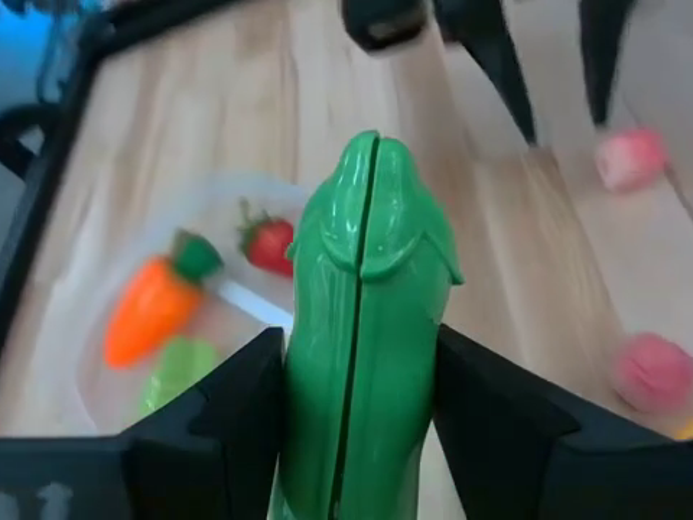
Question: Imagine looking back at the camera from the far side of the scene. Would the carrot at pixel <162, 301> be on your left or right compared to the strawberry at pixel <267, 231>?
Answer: Right.

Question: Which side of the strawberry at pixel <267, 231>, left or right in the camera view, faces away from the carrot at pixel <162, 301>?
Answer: Right.

